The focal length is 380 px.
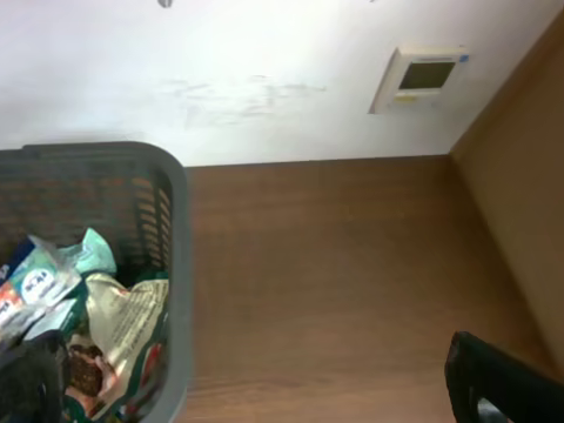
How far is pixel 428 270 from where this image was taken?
698 mm

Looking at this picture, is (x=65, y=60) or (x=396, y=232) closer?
(x=65, y=60)

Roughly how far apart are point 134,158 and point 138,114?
0.830ft

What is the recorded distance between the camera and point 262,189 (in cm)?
74.7

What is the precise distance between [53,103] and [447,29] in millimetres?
617

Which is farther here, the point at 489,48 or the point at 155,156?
the point at 489,48

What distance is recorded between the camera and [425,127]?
2.542 ft

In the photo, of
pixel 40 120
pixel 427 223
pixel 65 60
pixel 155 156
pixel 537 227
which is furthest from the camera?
pixel 427 223

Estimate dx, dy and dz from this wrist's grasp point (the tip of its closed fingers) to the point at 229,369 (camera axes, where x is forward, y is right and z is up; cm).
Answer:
(46.5, -7.2, -19.9)

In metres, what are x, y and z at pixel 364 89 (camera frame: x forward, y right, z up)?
(0.664, 0.141, 0.209)

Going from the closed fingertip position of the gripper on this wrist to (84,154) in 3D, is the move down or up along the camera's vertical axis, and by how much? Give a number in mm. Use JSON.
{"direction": "up", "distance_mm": 96}

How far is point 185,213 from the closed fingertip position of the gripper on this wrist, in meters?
0.295

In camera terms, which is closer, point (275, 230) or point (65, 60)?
point (65, 60)

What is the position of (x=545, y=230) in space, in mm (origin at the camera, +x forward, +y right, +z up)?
(656, 436, -32)

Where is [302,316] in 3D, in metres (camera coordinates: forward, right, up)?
(0.620, 0.032, -0.170)

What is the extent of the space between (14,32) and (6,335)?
382 millimetres

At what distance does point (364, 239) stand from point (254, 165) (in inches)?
10.32

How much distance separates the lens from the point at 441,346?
62.6cm

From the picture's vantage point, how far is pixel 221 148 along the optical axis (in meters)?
0.727

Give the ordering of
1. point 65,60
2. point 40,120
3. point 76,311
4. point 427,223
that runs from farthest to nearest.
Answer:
point 427,223, point 40,120, point 65,60, point 76,311

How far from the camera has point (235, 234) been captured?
0.684 m

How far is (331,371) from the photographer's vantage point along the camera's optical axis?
1.901 feet

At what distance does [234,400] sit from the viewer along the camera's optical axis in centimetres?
53.9

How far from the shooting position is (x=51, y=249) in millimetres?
478

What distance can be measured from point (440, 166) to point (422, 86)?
9.33 inches

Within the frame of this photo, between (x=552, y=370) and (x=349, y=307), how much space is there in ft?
1.094

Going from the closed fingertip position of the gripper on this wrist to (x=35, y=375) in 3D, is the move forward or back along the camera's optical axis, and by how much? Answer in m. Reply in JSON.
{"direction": "back", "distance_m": 0.017}
